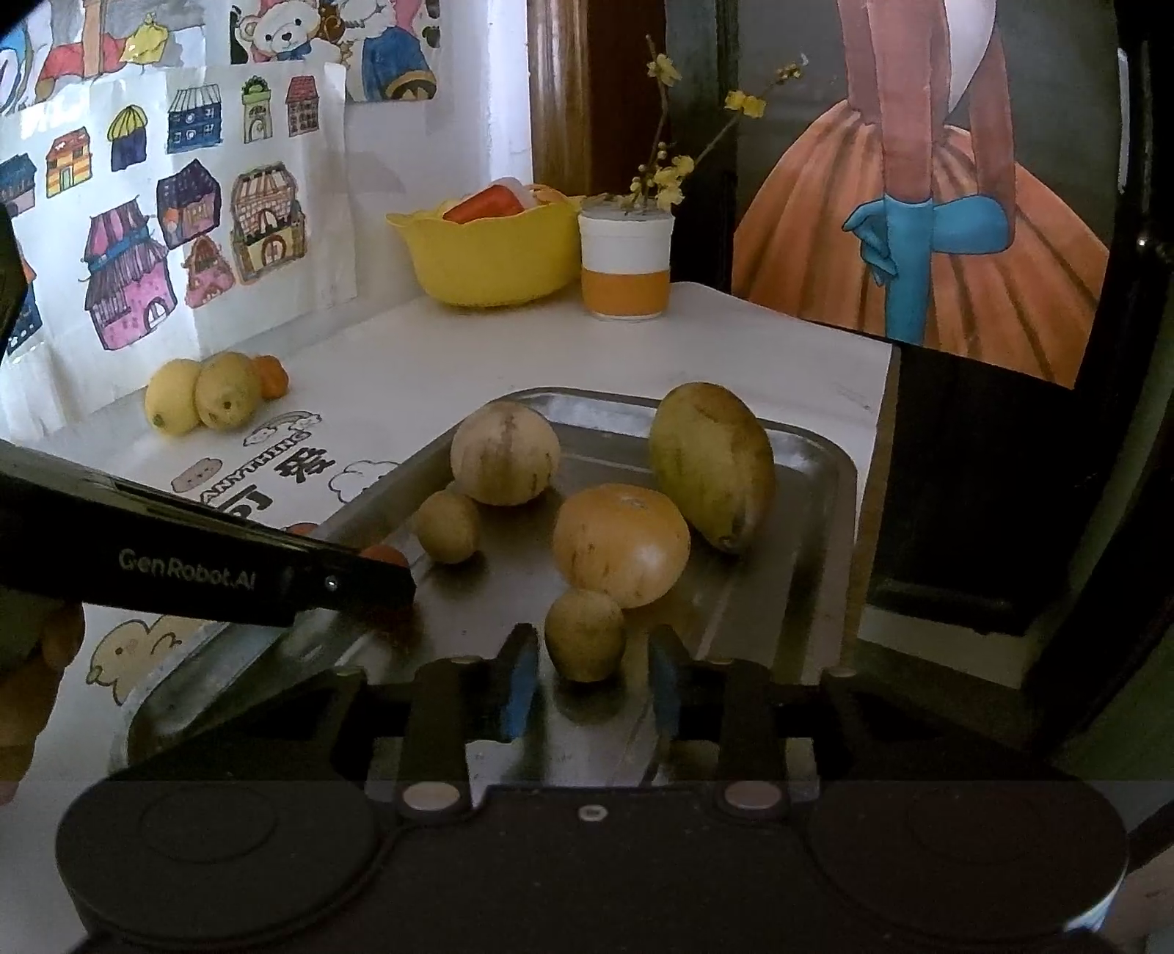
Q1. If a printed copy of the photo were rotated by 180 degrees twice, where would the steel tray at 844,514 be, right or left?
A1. right

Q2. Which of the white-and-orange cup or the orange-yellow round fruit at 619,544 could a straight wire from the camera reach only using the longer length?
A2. the white-and-orange cup

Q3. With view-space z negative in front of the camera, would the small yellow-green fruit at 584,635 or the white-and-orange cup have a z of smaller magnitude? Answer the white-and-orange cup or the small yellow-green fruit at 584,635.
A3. the small yellow-green fruit

